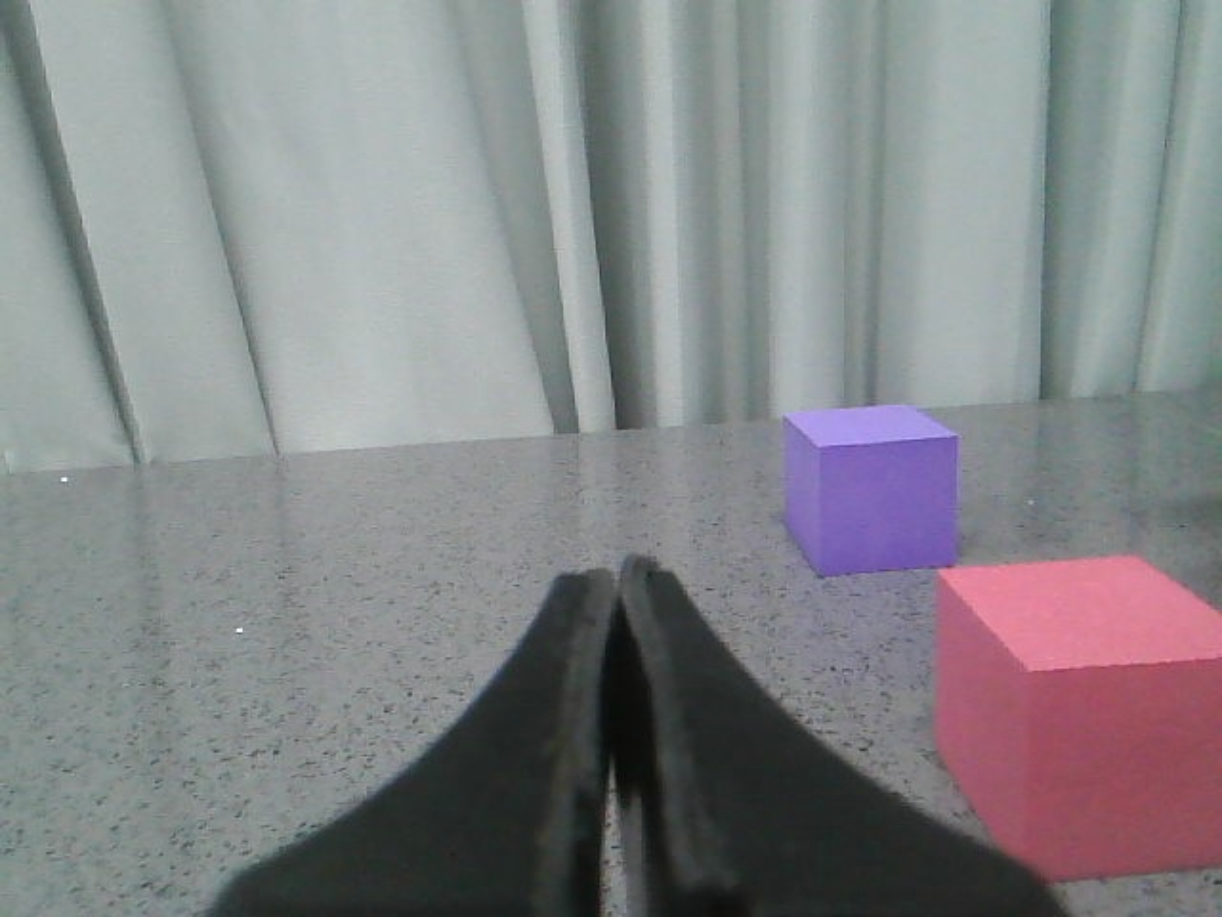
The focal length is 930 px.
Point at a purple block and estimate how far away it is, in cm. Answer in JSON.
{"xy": [871, 472], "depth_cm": 40.2}
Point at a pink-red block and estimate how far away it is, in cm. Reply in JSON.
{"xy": [1079, 667], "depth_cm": 22.0}
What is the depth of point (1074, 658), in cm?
22.4
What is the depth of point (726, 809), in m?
0.065
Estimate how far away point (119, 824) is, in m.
0.280
